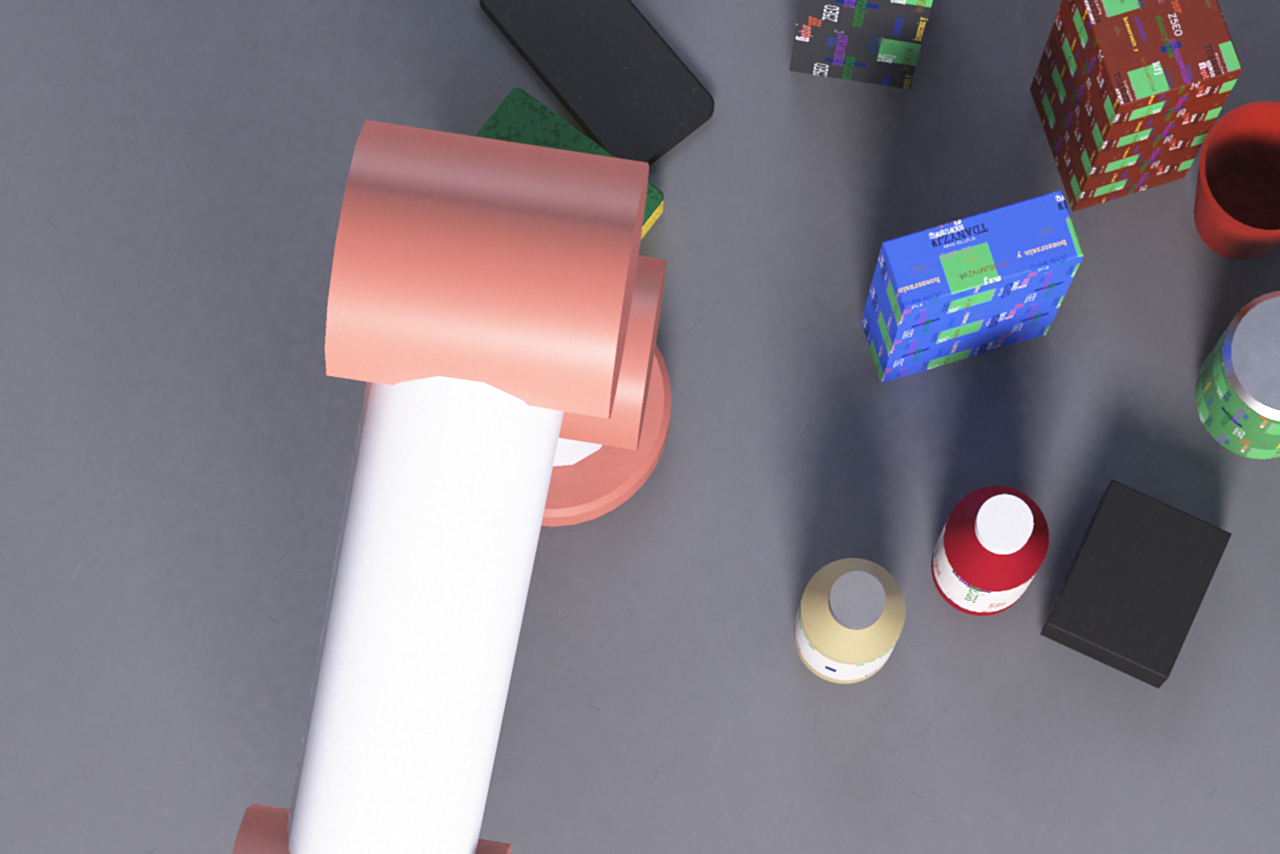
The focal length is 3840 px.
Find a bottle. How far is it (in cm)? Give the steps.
Location: (849, 620)
Edges: (801, 601), (896, 640)
Apparent size = √((896 − 801)² + (640 − 601)²) = 103 px
Physical size ≈ 5.6 cm
Depth = focal length × physical size / apparent size = 3840 × 5.6 / 103 = 208.8 cm
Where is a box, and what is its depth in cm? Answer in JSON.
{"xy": [970, 286], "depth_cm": 202.9}
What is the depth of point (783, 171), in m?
2.230
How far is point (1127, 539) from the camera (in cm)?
214.6
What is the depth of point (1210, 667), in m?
2.171
